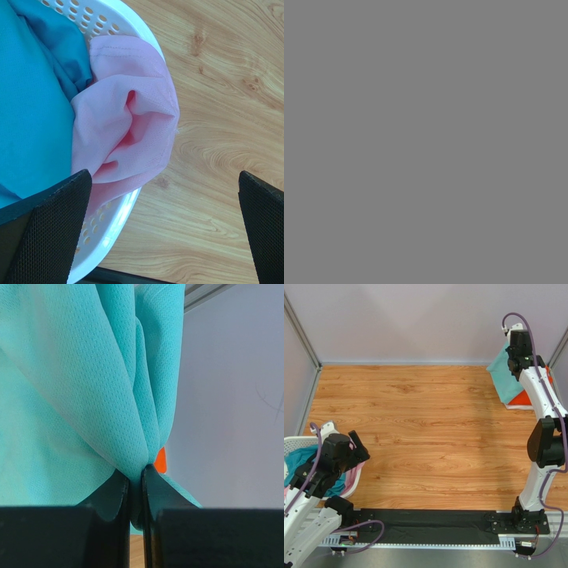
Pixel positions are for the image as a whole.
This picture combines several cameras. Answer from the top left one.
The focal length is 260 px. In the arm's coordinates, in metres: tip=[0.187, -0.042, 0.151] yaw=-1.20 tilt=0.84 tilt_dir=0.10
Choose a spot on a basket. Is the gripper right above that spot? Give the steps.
Basket: at (108, 228)
Where the gripper would land: (148, 166)
Offset right in the image ≈ -0.029 m
Offset up in the image ≈ -0.052 m
Image right, in the arm's axes = (cos(yaw), sin(yaw)) = (cos(-1.20), sin(-1.20)) = (0.362, -0.932)
Image up, in the arm's axes = (-sin(yaw), cos(yaw)) = (0.932, 0.362)
Move = offset right × image right + offset up × image up = -0.029 × (0.362, -0.932) + (-0.052) × (0.932, 0.362) = (-0.059, 0.008) m
New position = tip + move = (0.187, -0.042) + (-0.059, 0.008) = (0.128, -0.034) m
Length of the move = √((-0.059)² + 0.008²) = 0.060 m
Lined up (within 0.02 m)? 0.060 ≥ 0.02, so no
